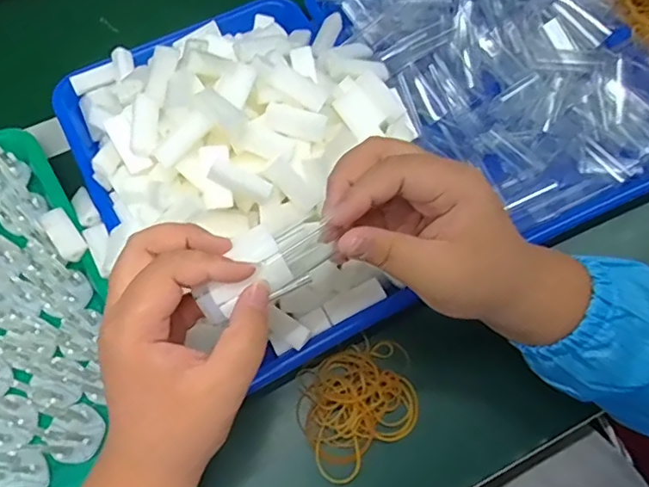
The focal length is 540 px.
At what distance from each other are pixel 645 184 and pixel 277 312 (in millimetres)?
314

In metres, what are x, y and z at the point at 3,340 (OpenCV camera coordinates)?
(-0.237, 0.072, 0.389)

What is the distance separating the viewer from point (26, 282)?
0.407 meters

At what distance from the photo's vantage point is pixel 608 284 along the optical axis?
341 mm

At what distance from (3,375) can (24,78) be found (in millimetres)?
429

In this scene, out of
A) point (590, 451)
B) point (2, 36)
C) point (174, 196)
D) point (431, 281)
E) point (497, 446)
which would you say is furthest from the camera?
point (2, 36)

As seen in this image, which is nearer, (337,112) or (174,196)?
(174,196)

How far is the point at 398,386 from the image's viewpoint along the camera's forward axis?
40.2cm

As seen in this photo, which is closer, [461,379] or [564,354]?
[564,354]

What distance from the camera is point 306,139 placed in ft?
1.325

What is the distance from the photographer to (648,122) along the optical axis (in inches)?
17.95

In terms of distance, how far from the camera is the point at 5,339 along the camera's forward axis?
0.389 metres

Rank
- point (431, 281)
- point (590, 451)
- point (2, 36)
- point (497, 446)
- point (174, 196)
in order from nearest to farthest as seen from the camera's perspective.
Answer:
point (431, 281) → point (174, 196) → point (497, 446) → point (590, 451) → point (2, 36)

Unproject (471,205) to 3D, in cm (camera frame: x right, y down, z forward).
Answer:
(8.1, -2.1, 30.4)

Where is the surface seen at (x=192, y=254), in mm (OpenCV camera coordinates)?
(-69, 6, 281)

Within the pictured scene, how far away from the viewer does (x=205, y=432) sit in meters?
0.289

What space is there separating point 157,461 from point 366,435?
161mm

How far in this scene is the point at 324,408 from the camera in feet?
1.284

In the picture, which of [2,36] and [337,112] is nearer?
[337,112]

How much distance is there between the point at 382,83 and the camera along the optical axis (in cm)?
43.2

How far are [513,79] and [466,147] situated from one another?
0.253 ft

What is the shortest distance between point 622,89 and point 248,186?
1.052 ft

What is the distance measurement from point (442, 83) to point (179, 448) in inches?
14.23
